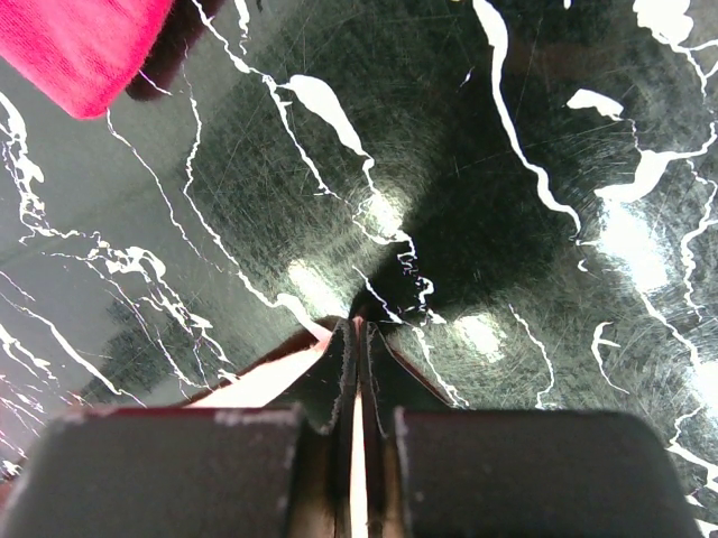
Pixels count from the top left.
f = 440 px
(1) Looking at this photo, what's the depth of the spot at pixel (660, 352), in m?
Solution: 0.12 metres.
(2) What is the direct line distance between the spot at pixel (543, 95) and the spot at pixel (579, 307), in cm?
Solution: 6 centimetres.
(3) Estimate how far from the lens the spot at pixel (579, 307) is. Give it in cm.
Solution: 12 centimetres.
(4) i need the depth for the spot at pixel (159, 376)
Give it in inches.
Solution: 8 inches.
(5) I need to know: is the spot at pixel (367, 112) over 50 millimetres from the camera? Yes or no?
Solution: Yes.
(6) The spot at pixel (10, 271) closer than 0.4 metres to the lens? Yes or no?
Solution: Yes.
